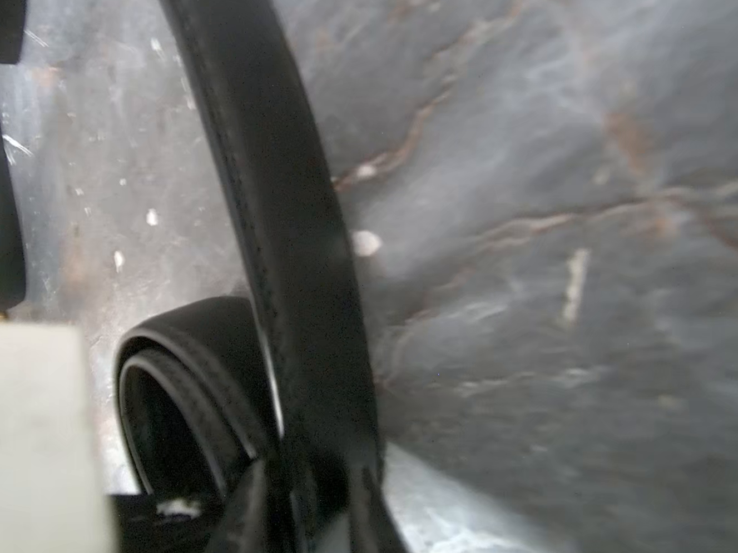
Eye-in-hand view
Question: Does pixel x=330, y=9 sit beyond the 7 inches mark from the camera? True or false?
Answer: False

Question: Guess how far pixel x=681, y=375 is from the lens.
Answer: It's roughly 0.071 meters from the lens.

